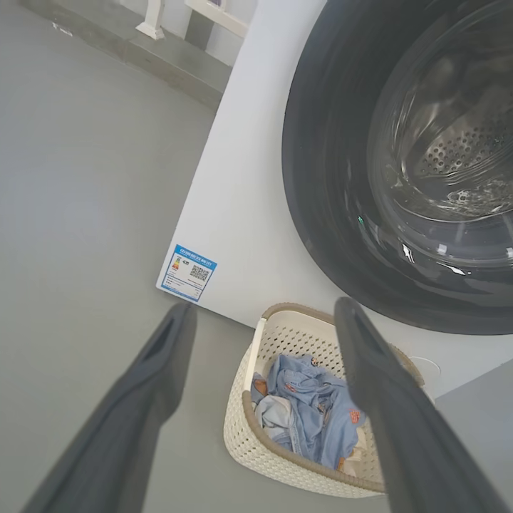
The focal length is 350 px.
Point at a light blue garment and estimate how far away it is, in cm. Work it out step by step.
Pixel: (327, 415)
Edge pixels: (283, 355), (343, 457)
Span in pixels = sqrt((343 - 283)**2 + (457 - 355)**2) = 118 px
Real span ~ 16.1 cm
Depth = focal length * real span / span in pixels = 350 * 16.1 / 118 = 47.8 cm
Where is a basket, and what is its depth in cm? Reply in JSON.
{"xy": [295, 330], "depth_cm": 54.1}
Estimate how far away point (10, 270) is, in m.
0.48
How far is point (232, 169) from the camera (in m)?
0.41
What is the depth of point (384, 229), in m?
0.42
